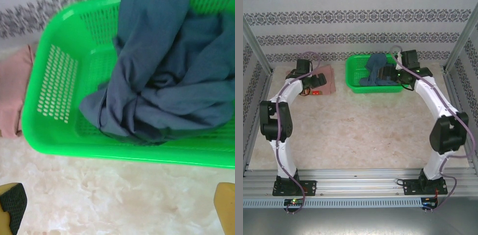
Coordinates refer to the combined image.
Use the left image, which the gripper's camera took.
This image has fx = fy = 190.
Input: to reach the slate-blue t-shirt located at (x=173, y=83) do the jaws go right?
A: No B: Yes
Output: B: Yes
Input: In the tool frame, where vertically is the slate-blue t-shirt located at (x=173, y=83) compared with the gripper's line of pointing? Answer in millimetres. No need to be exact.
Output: 2 millimeters up
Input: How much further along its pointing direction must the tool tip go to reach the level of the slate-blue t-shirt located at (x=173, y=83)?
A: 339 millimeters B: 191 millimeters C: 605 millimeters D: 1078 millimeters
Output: B: 191 millimeters
